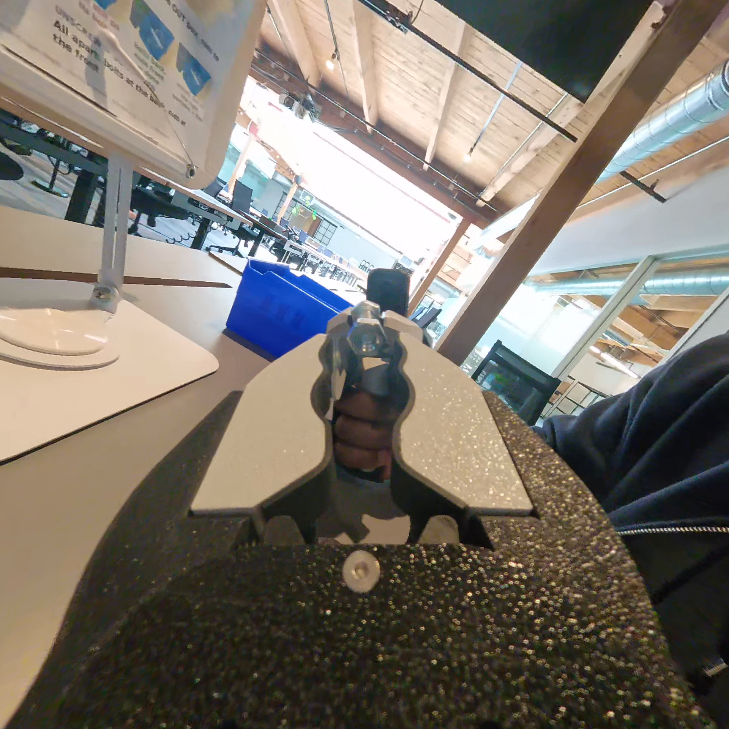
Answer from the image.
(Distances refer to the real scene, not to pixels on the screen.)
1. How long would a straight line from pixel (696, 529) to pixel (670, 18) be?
Roughly 2491 mm in a straight line.
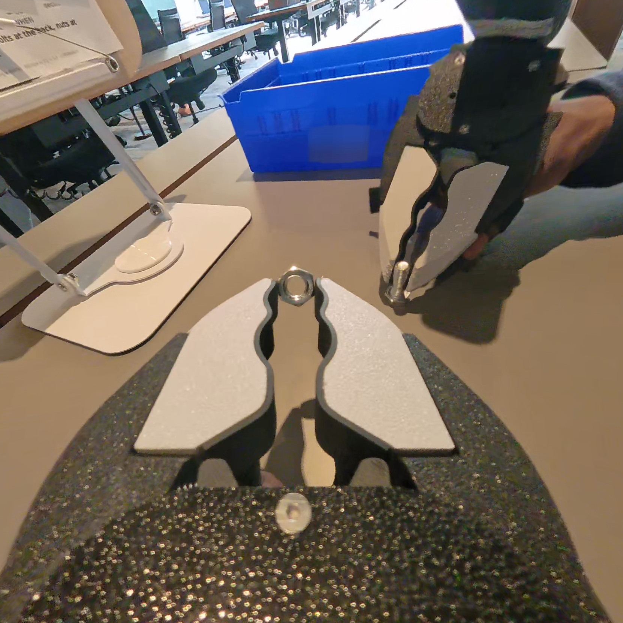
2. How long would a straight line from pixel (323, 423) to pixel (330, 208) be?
Roughly 311 mm in a straight line.
